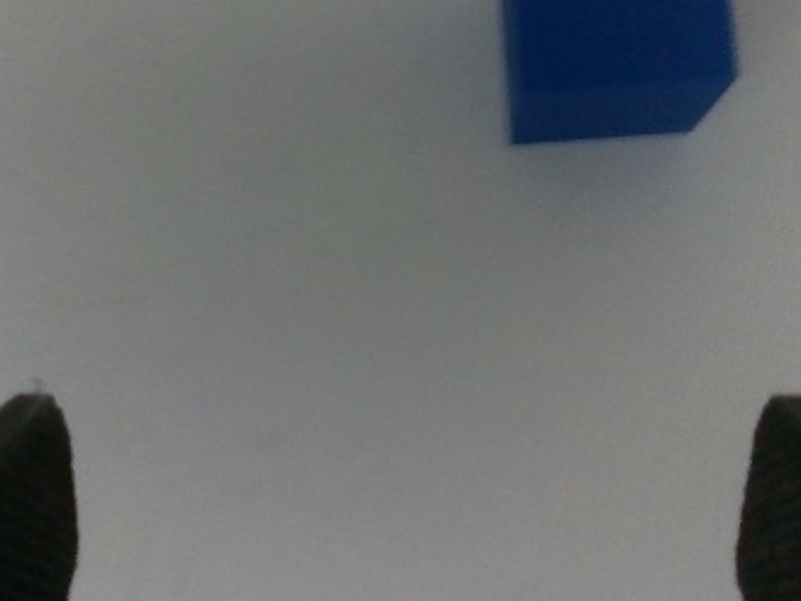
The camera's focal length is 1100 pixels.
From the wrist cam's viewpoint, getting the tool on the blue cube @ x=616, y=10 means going up.
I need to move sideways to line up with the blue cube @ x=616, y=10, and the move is 5 cm right.
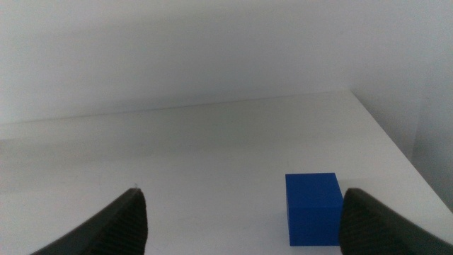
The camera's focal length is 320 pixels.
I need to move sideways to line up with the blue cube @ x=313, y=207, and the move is 7 cm right.
